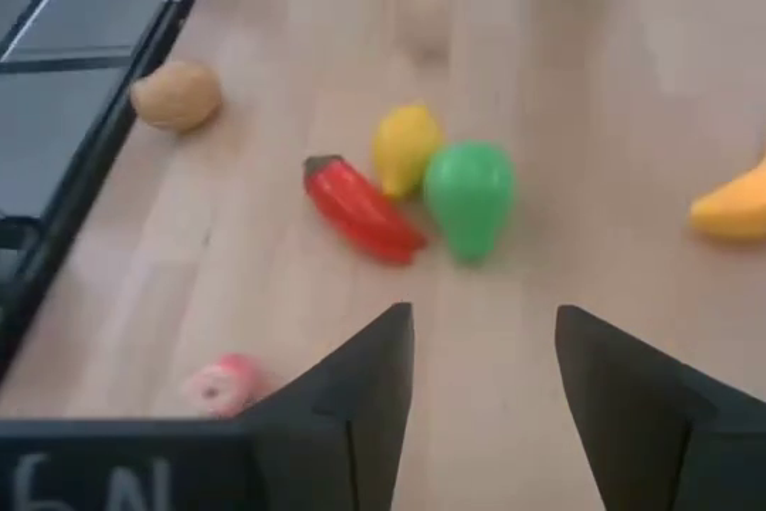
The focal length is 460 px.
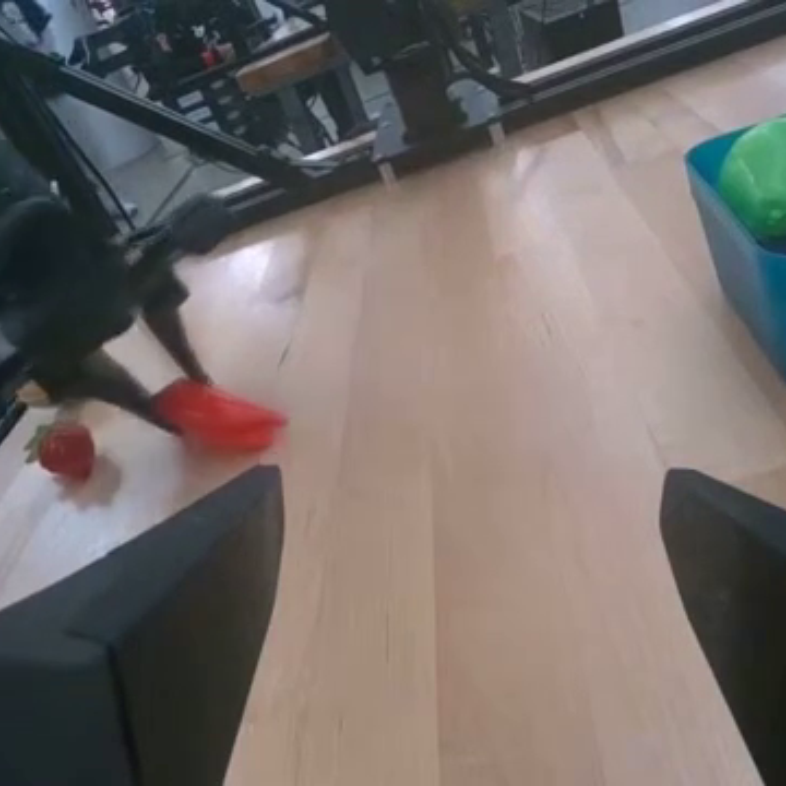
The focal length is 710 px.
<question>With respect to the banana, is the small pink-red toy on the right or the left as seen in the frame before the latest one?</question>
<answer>left</answer>
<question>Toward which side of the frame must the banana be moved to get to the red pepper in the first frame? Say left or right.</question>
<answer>left</answer>
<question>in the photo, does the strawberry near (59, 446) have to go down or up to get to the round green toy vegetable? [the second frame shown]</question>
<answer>up</answer>
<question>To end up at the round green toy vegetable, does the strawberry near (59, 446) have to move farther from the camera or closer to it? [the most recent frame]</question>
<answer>closer</answer>
